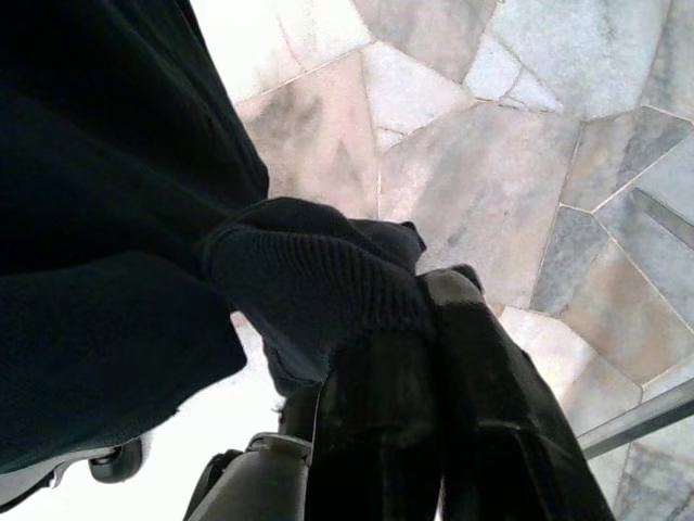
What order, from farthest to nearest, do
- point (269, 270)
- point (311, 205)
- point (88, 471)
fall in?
1. point (88, 471)
2. point (311, 205)
3. point (269, 270)

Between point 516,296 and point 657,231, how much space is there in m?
0.260

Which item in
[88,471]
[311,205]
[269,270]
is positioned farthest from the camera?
[88,471]

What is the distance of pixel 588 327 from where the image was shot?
2.263ft

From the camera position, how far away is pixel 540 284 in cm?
69.5

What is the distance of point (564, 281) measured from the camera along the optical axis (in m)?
0.696

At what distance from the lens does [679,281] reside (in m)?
0.700

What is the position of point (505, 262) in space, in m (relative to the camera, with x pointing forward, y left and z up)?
(0.698, -0.257, -0.007)

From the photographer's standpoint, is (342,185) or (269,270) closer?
(269,270)

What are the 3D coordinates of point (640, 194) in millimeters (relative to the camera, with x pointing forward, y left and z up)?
(713, -485, 103)

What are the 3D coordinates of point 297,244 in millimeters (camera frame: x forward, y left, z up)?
(76, 8, 2)

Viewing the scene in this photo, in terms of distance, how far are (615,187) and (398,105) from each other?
15.02 inches

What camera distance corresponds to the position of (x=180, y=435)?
65.3 cm

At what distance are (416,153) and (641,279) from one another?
1.357ft

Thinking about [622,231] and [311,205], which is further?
[622,231]

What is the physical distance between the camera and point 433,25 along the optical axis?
0.741m

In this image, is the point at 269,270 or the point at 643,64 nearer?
the point at 269,270

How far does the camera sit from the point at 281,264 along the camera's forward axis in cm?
7.8

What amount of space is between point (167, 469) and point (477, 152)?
68.7 cm

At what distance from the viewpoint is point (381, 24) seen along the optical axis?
0.740 meters

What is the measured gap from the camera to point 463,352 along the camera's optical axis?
0.202ft

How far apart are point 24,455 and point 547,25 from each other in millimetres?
892

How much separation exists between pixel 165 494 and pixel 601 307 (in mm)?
726
